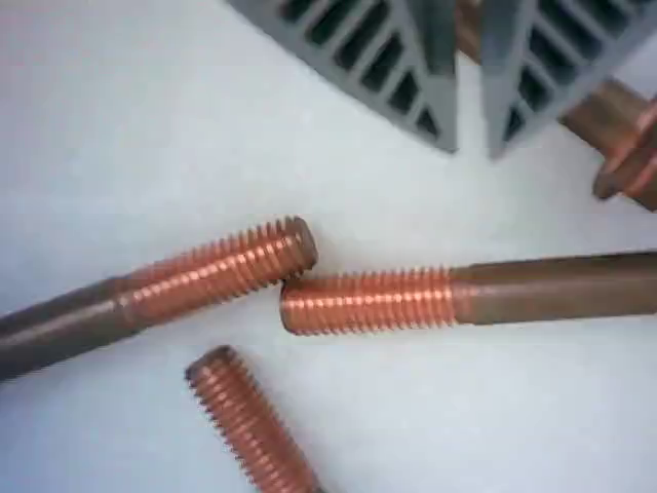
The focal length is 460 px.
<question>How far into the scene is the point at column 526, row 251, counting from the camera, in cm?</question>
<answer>15.3 cm.</answer>
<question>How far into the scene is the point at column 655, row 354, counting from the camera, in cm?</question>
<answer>14.1 cm.</answer>
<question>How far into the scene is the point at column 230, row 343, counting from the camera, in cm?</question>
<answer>15.2 cm.</answer>
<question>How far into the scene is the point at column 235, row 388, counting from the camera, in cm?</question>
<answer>13.8 cm.</answer>
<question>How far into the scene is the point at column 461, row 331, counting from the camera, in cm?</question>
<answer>14.7 cm.</answer>
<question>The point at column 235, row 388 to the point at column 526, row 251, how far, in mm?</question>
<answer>102 mm.</answer>
